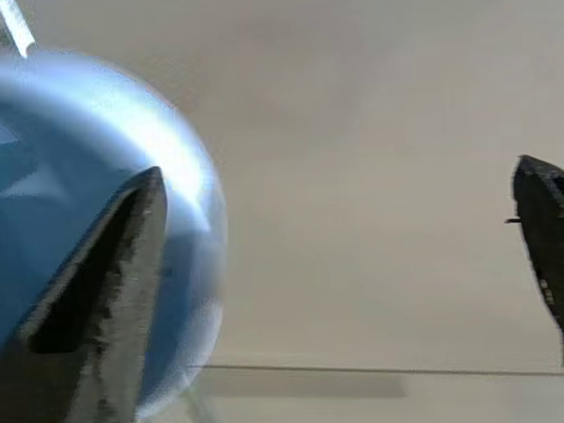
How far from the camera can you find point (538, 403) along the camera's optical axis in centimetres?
33.4

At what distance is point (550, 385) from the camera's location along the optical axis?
0.323 meters

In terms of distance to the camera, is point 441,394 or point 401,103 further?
point 441,394

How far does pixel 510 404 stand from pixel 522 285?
9.9 centimetres

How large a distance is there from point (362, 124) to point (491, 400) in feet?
0.675

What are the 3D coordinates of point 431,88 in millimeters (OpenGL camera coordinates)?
(68, 56, -248)

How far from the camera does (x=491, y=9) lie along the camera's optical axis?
22.1cm

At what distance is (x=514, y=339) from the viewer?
0.313 metres

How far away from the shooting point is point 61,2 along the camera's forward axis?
0.284m

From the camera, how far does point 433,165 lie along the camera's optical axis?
0.881 ft

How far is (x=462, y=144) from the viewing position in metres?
0.257

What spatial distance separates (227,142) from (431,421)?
9.40 inches

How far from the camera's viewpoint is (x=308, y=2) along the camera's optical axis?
24.4cm

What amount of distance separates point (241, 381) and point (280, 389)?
0.031m

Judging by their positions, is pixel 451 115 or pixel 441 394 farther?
pixel 441 394

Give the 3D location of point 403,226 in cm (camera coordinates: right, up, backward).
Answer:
(6.5, -0.8, -29.5)

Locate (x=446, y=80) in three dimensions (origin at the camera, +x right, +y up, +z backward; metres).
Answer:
(0.074, 0.059, -0.243)

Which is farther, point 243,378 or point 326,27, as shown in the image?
point 243,378

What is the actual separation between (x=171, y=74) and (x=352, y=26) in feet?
0.330

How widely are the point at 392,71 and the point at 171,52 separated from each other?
0.370ft

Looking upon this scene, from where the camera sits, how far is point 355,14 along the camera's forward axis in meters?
0.240
